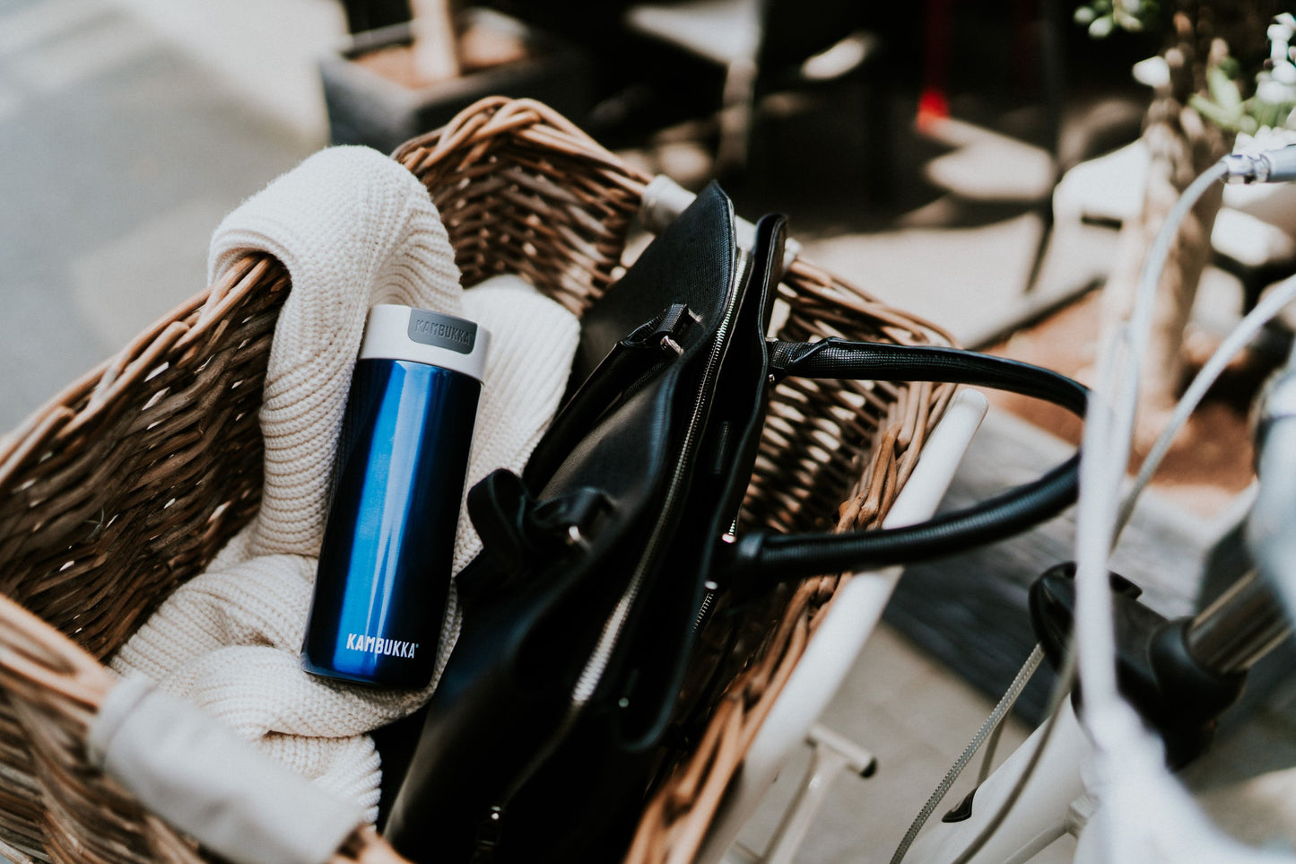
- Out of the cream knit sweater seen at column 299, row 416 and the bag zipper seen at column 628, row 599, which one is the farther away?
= cream knit sweater
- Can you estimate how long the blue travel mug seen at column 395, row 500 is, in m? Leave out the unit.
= 0.196
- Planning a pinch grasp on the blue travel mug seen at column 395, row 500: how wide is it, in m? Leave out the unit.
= 0.066
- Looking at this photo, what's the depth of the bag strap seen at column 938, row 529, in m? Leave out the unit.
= 0.453
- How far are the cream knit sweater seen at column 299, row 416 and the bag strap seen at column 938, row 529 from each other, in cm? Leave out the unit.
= 33.4
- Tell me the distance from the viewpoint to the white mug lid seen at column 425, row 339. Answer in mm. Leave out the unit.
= 594
